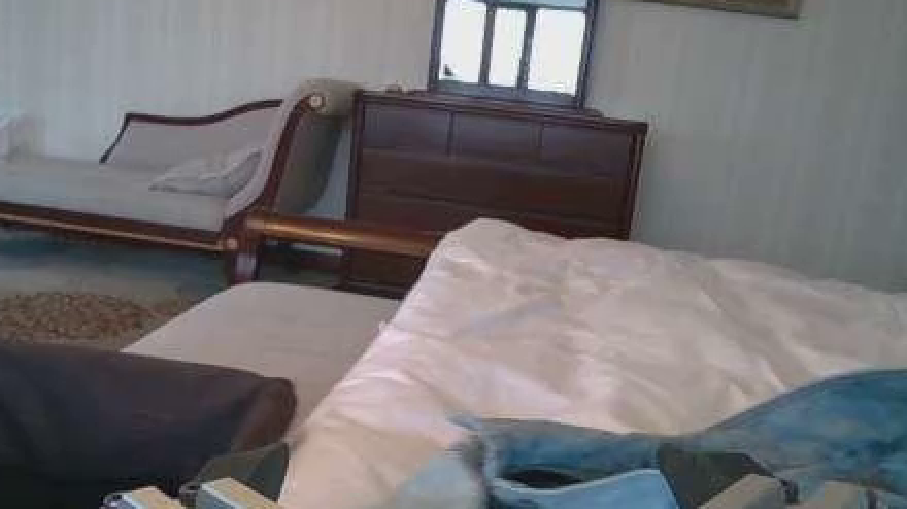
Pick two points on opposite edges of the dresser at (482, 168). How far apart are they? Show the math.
Real size: about 114.2 cm
Edge pixels: (350, 152), (635, 187)
Size in pixels = sqrt((635 - 350)^2 + (187 - 152)^2) = 287 px
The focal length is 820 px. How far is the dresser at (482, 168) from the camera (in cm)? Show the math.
Depth = focal length * real size / size in pixels = 820 * 114.2 / 287 = 326.3 cm
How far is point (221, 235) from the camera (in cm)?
315.4
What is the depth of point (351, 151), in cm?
331.5
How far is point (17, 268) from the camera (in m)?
3.274
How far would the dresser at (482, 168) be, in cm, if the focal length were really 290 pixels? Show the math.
Depth = focal length * real size / size in pixels = 290 * 114.2 / 287 = 115.4 cm
